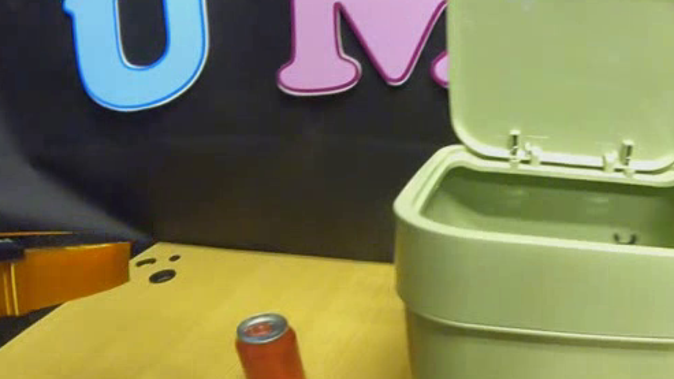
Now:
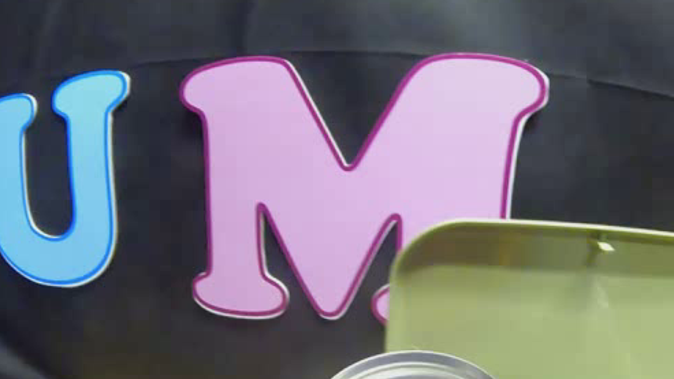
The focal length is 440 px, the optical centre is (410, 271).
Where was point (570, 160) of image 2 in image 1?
out of view
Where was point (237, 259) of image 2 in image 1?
[316, 47]
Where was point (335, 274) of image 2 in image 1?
[400, 47]
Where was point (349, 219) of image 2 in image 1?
[410, 4]
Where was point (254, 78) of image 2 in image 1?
out of view
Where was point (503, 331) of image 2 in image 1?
[526, 11]
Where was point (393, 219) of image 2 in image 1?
[445, 9]
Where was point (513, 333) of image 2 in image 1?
[533, 12]
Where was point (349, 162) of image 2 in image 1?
out of view
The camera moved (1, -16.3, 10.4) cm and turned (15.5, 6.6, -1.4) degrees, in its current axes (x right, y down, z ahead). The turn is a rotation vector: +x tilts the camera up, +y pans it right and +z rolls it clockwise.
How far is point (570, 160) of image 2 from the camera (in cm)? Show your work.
In image 1: out of view, so can't triangulate
Depth by eye ~ 36.1 cm
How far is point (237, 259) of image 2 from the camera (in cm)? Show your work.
In image 1: (316, 47)
Lens distortion: too large to triangulate
Depth by eye ~ 43.3 cm
